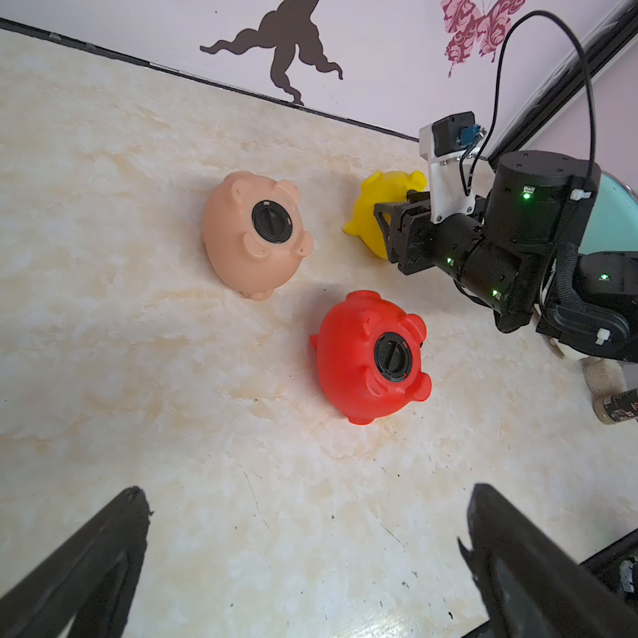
(1) Quick check: fingertips to the peach-pink piggy bank at x=259, y=242, along the approach axis, how far?
(A) 11.3 cm
(B) 17.0 cm
(C) 7.5 cm
(D) 25.6 cm
Solution: D
(2) Is the red piggy bank at x=369, y=340 less than 50 cm away from the gripper tips or not?
(A) No
(B) Yes
Solution: B
(3) Would lining up on the peach-pink piggy bank at x=259, y=242 mean heading right?
(A) No
(B) Yes
Solution: A
